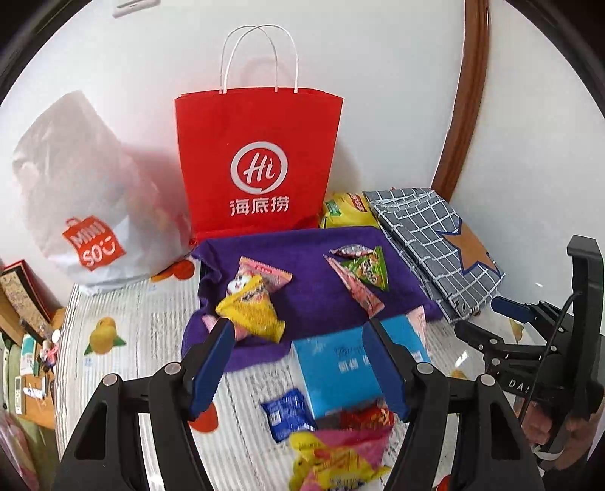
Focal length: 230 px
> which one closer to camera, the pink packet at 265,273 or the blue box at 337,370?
The blue box.
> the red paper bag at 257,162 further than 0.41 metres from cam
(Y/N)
N.
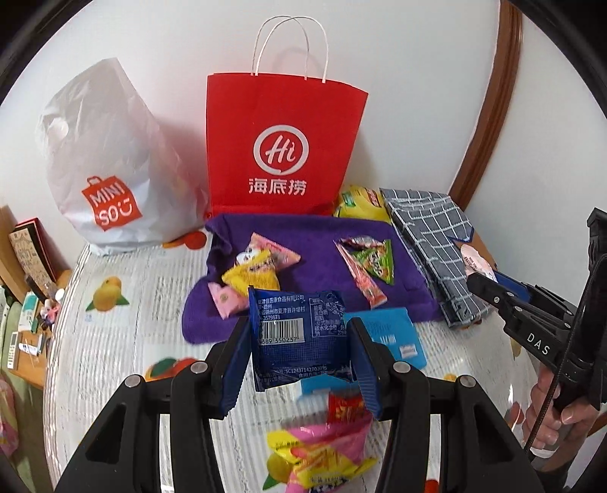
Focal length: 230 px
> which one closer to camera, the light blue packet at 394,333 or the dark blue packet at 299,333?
The dark blue packet.
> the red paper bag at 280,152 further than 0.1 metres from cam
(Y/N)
Y.
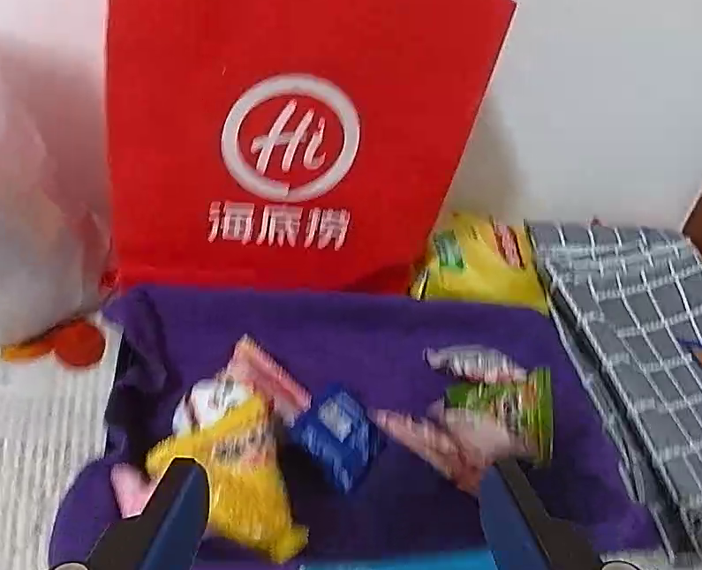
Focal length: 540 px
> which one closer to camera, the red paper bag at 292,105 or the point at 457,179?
The red paper bag at 292,105.
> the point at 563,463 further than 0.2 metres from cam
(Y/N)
Y.
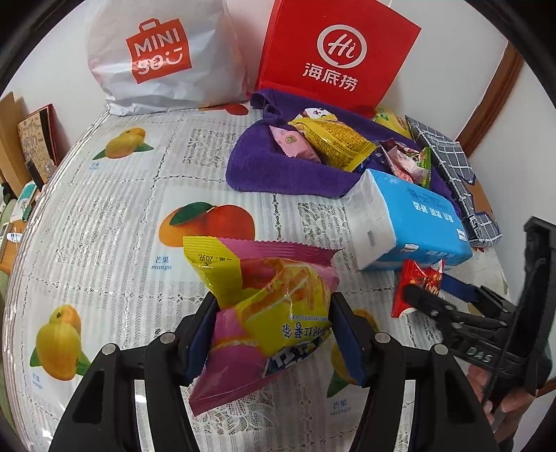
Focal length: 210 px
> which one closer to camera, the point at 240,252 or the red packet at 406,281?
The point at 240,252.
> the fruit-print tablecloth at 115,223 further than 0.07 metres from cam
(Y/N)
Y.
